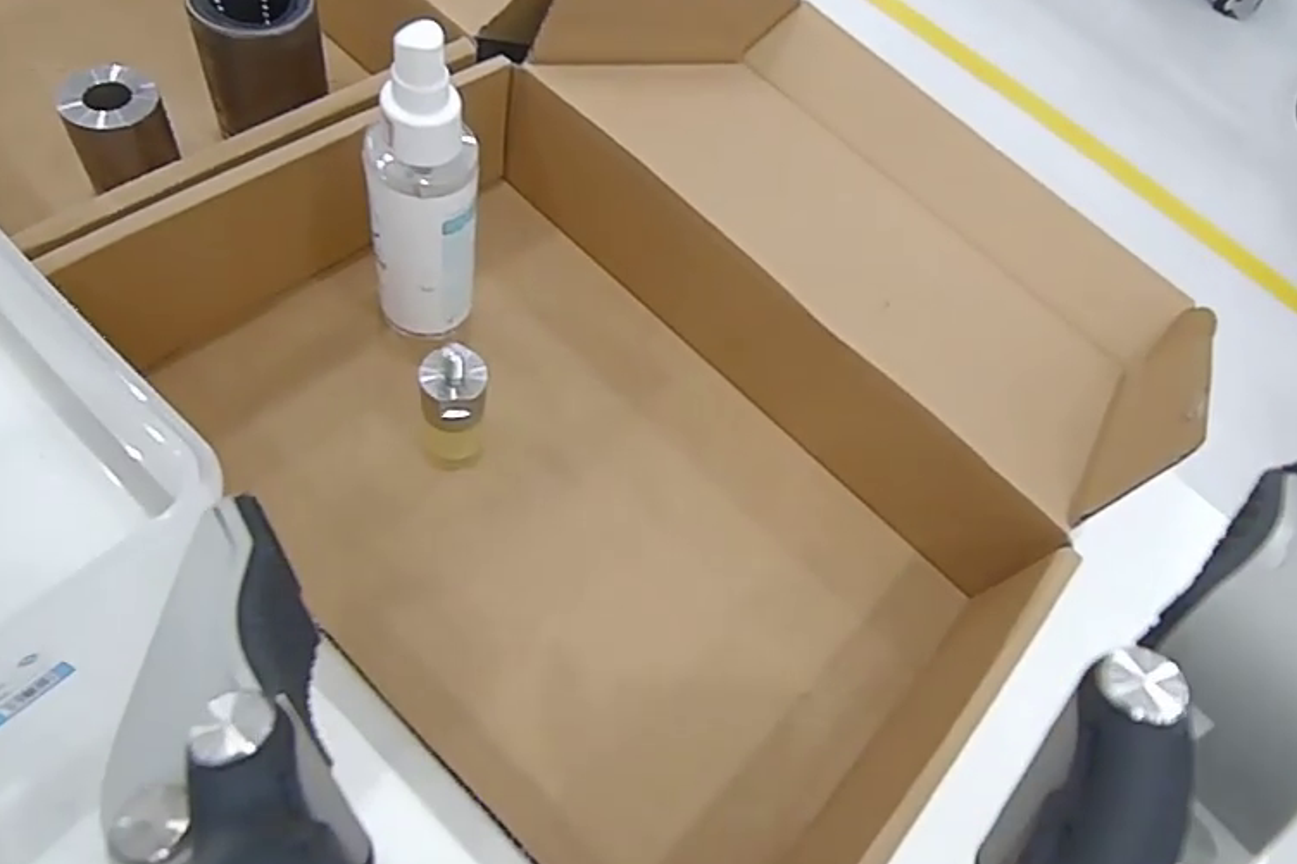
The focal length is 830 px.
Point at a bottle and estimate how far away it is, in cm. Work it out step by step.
Position in the image: (418, 156)
Endpoints: (366, 178), (476, 178)
Size in the image = 476 - 366 = 110 px
Real size ≈ 3.9 cm
Distance from the camera = focal length * real size / size in the image = 830 * 3.9 / 110 = 29.4 cm
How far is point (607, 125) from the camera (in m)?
0.37
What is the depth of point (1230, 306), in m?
1.66
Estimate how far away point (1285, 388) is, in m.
1.58
